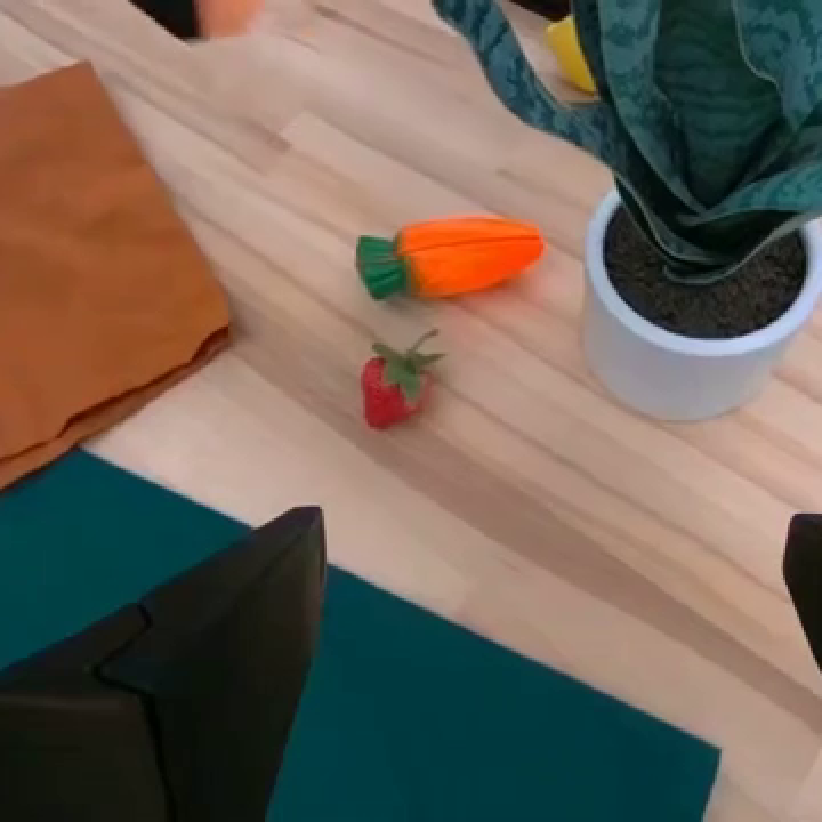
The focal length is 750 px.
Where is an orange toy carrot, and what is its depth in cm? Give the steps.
Position in the image: (446, 259)
Endpoints: (357, 269), (543, 246)
Apparent span = √((543 - 357)² + (269 - 246)²) = 187 px
Real span ≈ 9.2 cm
Distance from the camera = focal length × real span / apparent span = 750 × 9.2 / 187 = 36.9 cm
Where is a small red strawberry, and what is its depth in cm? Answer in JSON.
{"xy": [396, 373], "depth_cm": 34.3}
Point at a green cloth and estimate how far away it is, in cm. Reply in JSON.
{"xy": [446, 731], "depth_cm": 30.9}
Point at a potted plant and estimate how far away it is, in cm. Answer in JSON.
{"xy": [775, 117], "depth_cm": 21.9}
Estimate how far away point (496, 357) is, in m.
0.373
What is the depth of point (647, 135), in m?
0.234
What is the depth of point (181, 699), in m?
0.064
